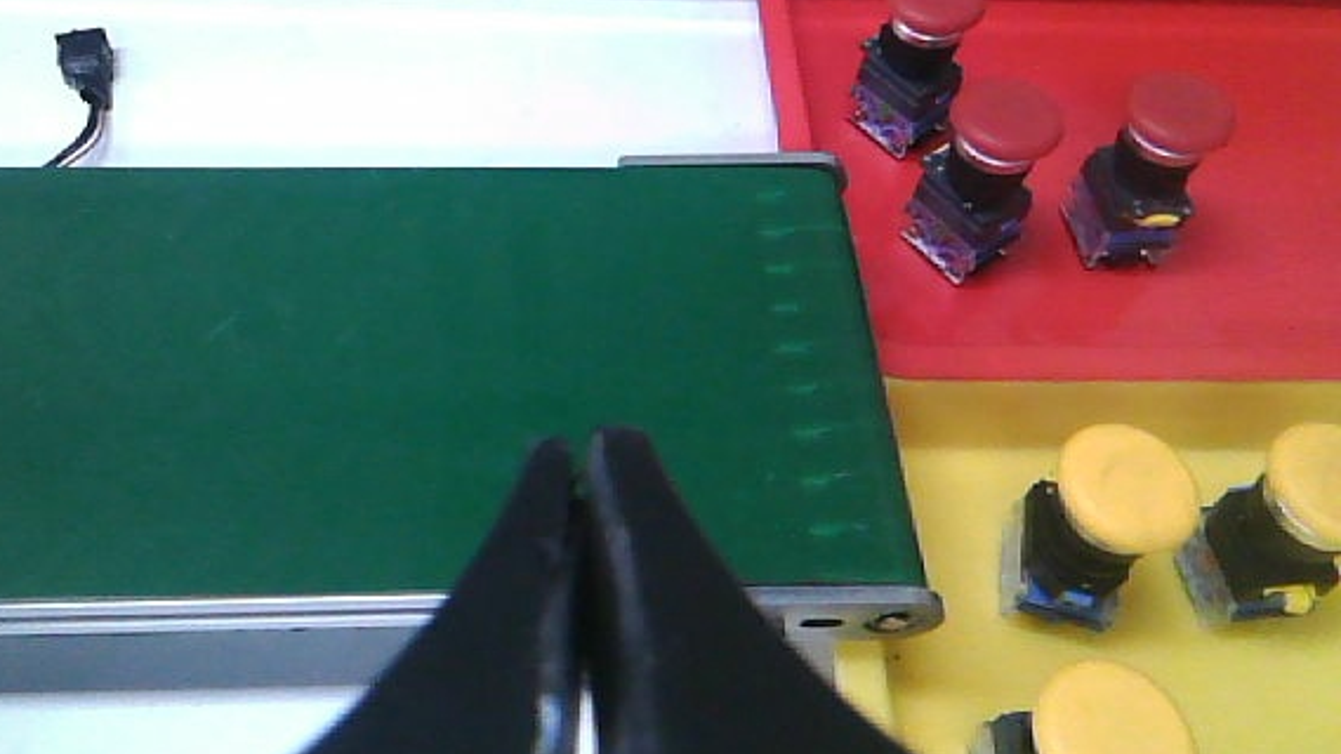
Of the pair the red-capped button at (934, 1) and the red tray at (1097, 1), the one farther out is the red tray.
The red button at (1007, 123) measures 3.6 centimetres across.
The yellow button at (1113, 741) has a depth from the camera of 27.6 centimetres.
